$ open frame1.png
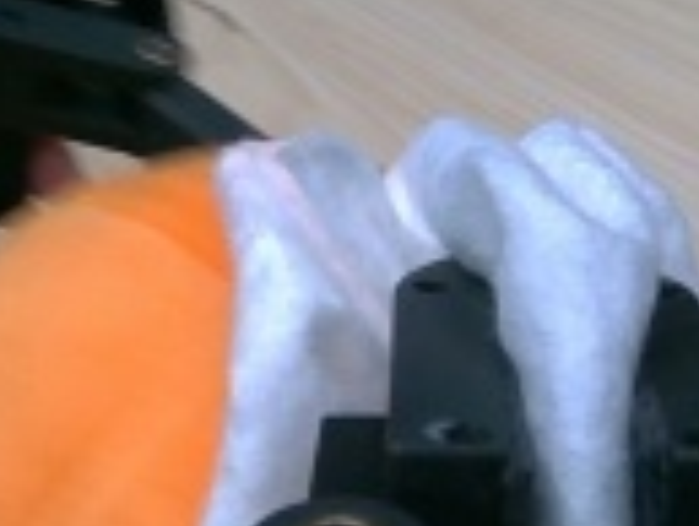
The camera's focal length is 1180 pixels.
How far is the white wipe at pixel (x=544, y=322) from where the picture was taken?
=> 0.086 m
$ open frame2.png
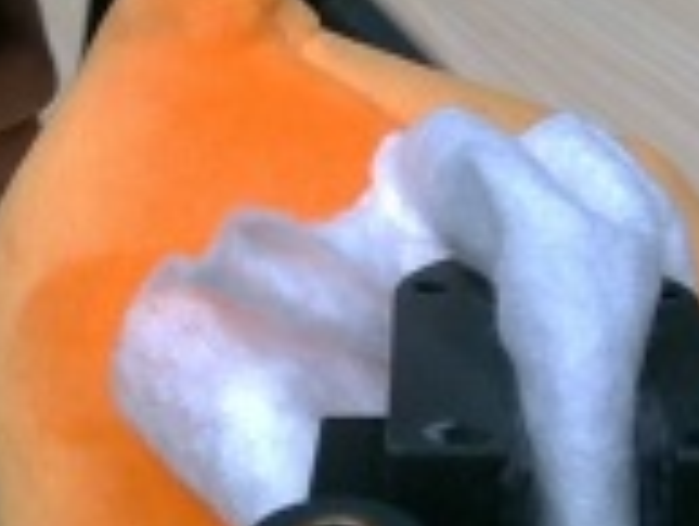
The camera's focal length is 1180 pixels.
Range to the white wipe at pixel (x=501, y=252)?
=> 0.095 m
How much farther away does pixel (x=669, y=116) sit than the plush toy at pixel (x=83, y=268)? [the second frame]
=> 0.202 m
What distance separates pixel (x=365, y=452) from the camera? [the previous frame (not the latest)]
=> 0.088 m
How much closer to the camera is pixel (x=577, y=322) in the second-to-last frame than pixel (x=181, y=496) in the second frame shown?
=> 0.022 m
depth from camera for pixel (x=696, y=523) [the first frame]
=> 0.073 m
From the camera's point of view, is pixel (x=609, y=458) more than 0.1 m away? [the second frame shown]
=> No
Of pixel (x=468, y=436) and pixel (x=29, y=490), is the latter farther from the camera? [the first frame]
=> Yes
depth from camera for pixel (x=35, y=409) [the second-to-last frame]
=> 0.108 m
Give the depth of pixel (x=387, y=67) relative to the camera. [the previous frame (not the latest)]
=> 0.385 m
